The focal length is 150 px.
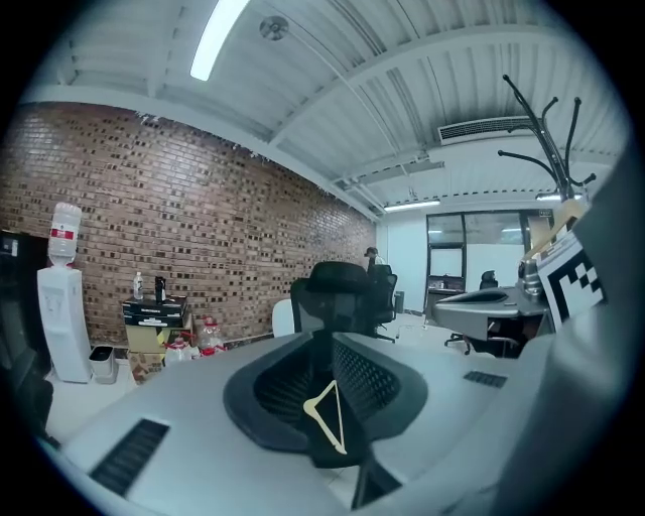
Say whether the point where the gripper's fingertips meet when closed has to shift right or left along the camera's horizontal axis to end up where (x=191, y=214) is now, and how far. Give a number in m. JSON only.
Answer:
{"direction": "left", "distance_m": 1.595}

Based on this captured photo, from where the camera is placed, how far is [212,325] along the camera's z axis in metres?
1.32

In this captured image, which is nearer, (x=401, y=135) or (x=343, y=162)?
(x=401, y=135)

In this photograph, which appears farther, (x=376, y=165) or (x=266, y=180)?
(x=376, y=165)

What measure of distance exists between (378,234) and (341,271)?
4.94m

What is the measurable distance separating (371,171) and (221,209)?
2715 mm

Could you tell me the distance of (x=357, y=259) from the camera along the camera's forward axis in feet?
14.21

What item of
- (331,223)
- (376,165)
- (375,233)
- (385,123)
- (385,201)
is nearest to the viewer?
(385,123)

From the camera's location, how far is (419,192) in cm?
378.0

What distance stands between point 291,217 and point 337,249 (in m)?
1.42

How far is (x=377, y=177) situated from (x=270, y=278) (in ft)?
10.19

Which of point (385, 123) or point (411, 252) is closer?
point (385, 123)

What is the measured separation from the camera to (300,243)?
2.74 meters

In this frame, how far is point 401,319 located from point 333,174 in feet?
13.78

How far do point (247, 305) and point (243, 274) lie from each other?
449 mm

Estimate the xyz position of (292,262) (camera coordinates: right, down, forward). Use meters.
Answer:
(-0.552, 0.130, 2.595)

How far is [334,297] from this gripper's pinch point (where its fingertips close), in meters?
0.88

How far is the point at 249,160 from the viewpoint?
6.471 feet

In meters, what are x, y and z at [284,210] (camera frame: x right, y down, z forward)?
(-0.677, -0.759, 2.479)

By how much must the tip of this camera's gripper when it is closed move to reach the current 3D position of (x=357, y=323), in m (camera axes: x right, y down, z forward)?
(0.206, 0.397, 0.839)

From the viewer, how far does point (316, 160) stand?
2974 millimetres

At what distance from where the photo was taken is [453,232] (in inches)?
156.60

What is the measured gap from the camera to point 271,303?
2257 millimetres

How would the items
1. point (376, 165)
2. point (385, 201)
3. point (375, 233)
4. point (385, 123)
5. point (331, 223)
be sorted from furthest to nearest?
point (375, 233), point (385, 201), point (331, 223), point (376, 165), point (385, 123)

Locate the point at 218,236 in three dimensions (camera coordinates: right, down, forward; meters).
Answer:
(-1.348, -0.236, 1.699)

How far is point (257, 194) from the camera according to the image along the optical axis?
2.10 metres

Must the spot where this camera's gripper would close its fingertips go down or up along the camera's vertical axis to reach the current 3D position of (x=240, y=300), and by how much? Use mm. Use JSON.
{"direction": "down", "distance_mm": 575}
